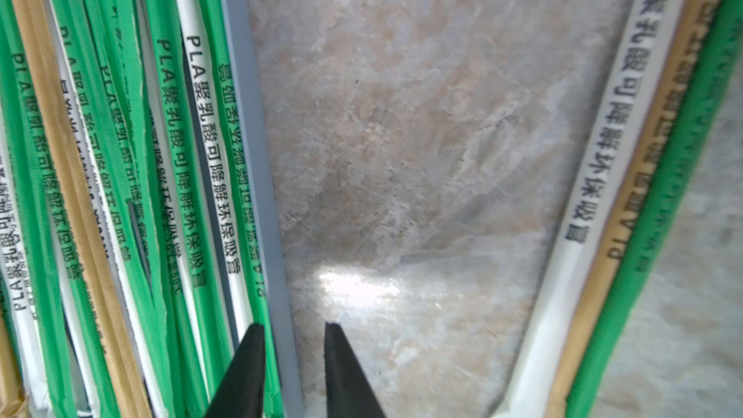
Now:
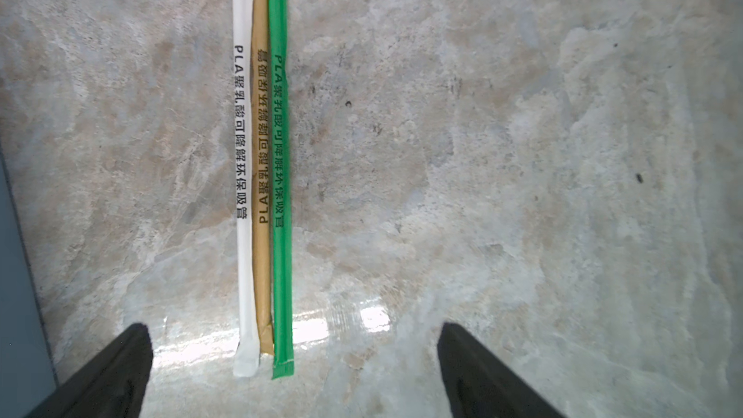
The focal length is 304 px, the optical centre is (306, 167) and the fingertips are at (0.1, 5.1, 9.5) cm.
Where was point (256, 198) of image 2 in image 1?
[615, 217]
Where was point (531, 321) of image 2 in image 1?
out of view
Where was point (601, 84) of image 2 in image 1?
out of view
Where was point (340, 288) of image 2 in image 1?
[699, 384]
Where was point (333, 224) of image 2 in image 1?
[729, 286]
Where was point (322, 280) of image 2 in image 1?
[669, 362]
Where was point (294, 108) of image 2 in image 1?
[739, 71]
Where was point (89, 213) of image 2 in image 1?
[322, 176]
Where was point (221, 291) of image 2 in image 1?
[489, 329]
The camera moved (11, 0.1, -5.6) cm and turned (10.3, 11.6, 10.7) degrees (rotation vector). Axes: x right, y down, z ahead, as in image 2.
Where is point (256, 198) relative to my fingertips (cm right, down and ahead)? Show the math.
Match in image 1: (615, 217)
Lens distortion: small
With the camera's turn undone = (615, 217) rotated by (-10.3, -11.6, -10.7) degrees = (524, 216)
Shift in x = 524 − 256 = 268 px
Pixels from centre = 524 − 306 = 218 px
Depth = (focal length × move right − pixels from centre × move ahead) / shift = (304 × 11 − 218 × (-5.6)) / 268 = (3344 − (-1220.8)) / 268 = 4564.8 / 268 = 17.0 cm
Right of the camera = (x − centre x) × depth / focal length = (256 − 306) × 17.0 / 304 = -2.8 cm
Down from the camera = (y − centre y) × depth / focal length = (198 − 167) × 17.0 / 304 = 1.7 cm
From the fingertips = (right, down, depth) − fingertips = (-2.8, 1.7, 17.0) − (0.1, 5.1, 9.5) = (-2.9, -3.4, 7.5) cm
Between the fingers? no
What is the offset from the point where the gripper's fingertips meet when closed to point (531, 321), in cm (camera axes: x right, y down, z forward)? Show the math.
Match in image 1: out of view, so can't triangulate
Estimated depth ≈ 18.2 cm
Right of the camera ≈ 13.5 cm
Down from the camera ≈ 8.6 cm
From the fingertips = (right, down, depth) − fingertips = (13.5, 8.6, 18.2) − (0.1, 5.1, 9.5) = (13.4, 3.5, 8.7) cm
Between the fingers? no
